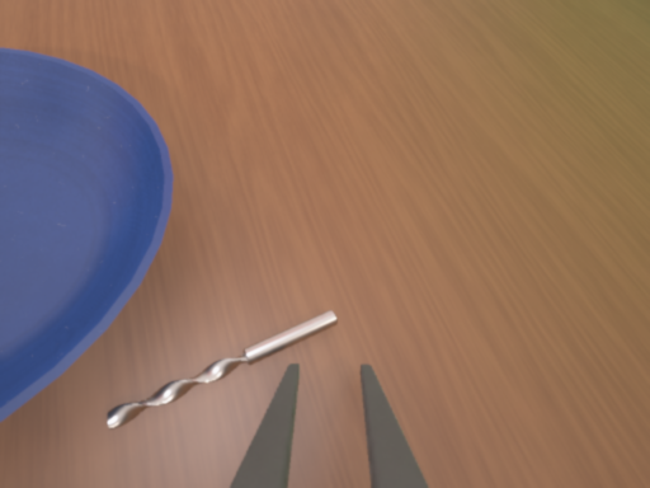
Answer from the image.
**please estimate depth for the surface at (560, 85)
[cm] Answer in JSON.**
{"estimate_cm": 27}

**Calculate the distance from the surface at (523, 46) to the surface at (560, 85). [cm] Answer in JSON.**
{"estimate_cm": 5}

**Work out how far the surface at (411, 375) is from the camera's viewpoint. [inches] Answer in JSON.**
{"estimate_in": 6}

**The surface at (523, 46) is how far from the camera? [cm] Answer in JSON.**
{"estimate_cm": 29}

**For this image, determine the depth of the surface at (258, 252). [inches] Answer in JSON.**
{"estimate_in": 6}

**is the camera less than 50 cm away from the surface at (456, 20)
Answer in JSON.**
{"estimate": true}

